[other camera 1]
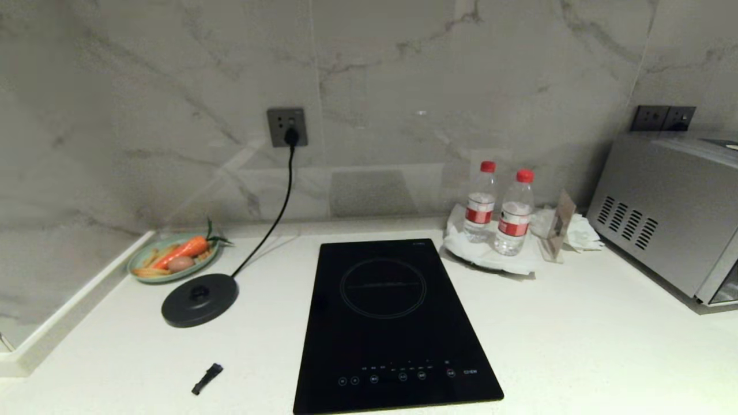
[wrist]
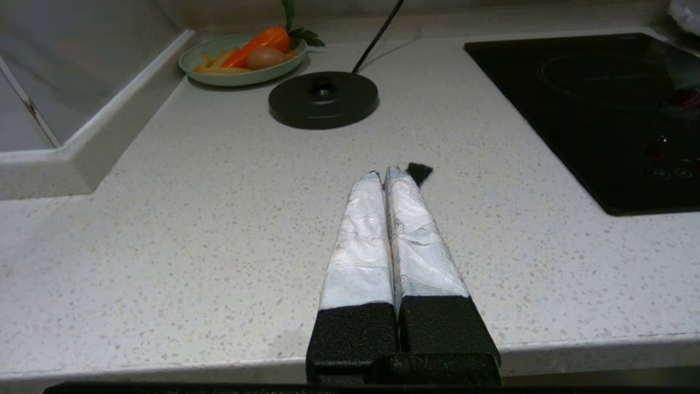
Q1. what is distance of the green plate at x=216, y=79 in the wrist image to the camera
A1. about 47.5 cm

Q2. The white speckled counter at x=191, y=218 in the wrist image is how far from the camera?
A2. about 29.4 cm

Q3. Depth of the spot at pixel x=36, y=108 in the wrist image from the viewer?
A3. about 29.0 cm

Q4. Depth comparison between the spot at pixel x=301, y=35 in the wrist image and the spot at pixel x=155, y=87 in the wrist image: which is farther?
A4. the spot at pixel x=301, y=35 in the wrist image

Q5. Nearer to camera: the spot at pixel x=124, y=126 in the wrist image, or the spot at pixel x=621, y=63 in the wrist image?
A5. the spot at pixel x=124, y=126 in the wrist image

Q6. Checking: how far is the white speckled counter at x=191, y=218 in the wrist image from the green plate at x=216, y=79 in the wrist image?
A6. about 26.0 cm

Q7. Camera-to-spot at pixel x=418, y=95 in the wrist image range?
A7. about 45.2 cm

